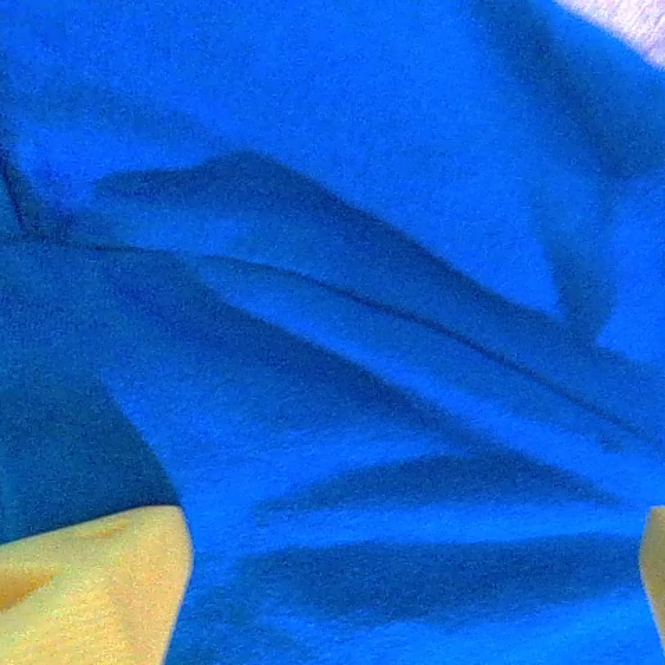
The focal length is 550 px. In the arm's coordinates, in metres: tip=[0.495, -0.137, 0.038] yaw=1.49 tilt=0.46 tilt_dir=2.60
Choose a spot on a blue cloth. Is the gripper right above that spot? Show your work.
Blue cloth: pixel (413, 291)
Where the gripper would land: (400, 512)
Gap right in the image ≈ 0.003 m
Gap up in the image ≈ 0.042 m
Image right, in the arm's axes = (cos(yaw), sin(yaw)) = (cos(1.49), sin(1.49)) = (0.081, 0.997)
Image up, in the arm's axes = (-sin(yaw), cos(yaw)) = (-0.997, 0.081)
Move = gap right × image right + gap up × image up = 0.003 × (0.081, 0.997) + 0.042 × (-0.997, 0.081) = (-0.042, 0.006) m
New position = tip + move = (0.495, -0.137) + (-0.042, 0.006) = (0.453, -0.131) m
Distance to move = √((-0.042)² + 0.006²) = 0.042 m
Lined up (within 0.02 m)? 0.042 ≥ 0.02, so no
